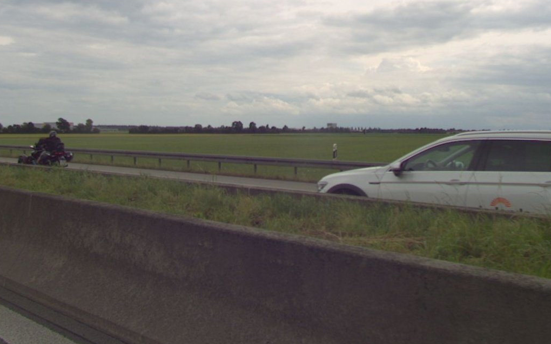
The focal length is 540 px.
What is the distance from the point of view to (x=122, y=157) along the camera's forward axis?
86.2 ft

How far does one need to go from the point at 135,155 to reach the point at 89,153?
6.43m

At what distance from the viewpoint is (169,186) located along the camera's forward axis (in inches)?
643

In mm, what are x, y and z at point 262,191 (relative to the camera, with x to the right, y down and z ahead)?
(-391, 530, 15407)

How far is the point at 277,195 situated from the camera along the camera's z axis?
14.3 meters

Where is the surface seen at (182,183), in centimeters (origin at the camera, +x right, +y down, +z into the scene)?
(-304, 37, 1763)

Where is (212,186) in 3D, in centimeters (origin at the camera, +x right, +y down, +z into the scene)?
(-199, 42, 1695)

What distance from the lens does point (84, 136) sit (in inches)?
770

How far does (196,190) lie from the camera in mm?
15090

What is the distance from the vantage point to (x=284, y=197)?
13.8m

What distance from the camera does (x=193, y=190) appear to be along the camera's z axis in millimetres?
15024

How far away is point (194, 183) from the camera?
17.7 meters

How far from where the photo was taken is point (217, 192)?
14703 mm
